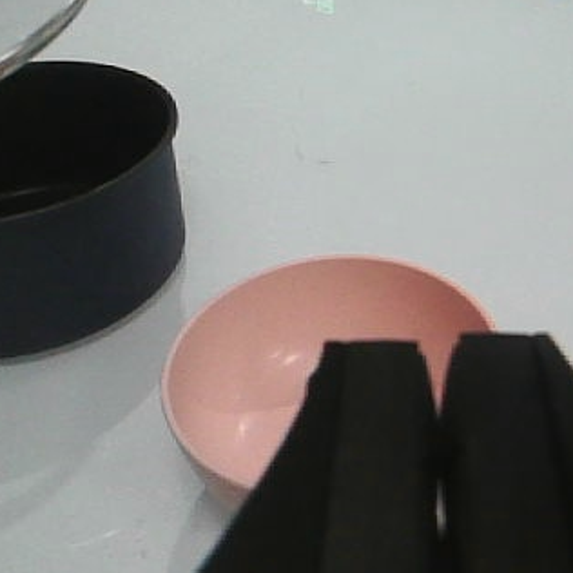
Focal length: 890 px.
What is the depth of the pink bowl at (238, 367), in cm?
38.2
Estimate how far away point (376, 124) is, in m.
0.643
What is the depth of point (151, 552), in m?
0.346
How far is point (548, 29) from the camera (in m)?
0.795
